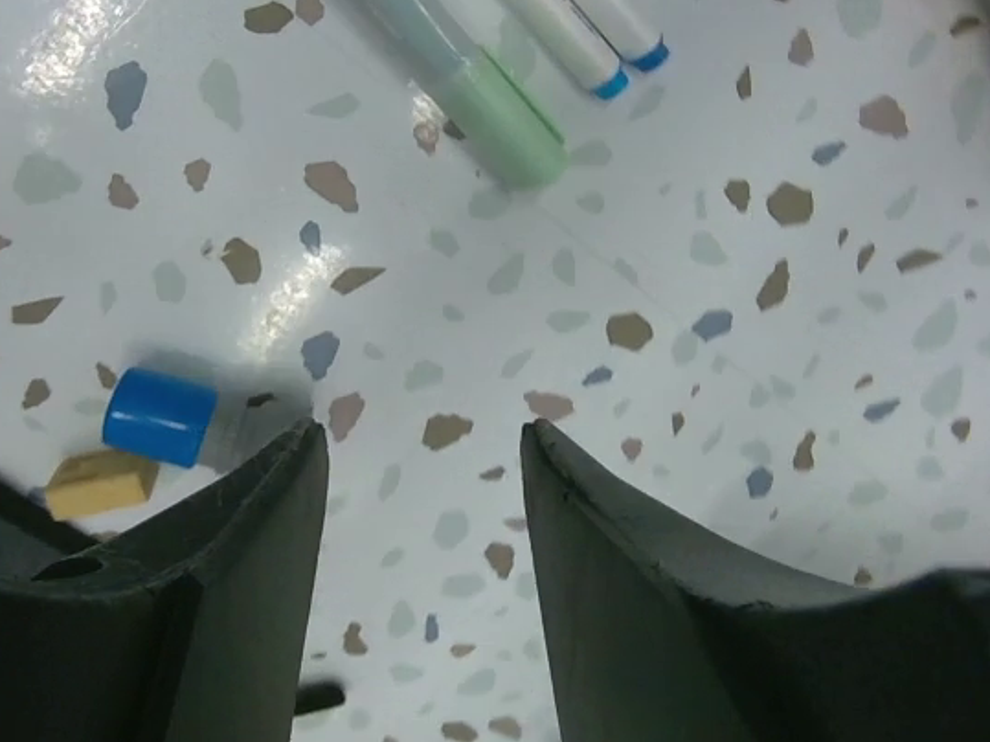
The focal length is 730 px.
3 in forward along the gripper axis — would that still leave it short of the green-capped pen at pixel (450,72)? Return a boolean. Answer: True
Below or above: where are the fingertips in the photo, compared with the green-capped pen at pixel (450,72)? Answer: Below
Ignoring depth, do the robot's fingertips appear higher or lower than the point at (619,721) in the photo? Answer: Higher
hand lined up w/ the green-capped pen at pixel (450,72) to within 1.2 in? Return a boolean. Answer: True
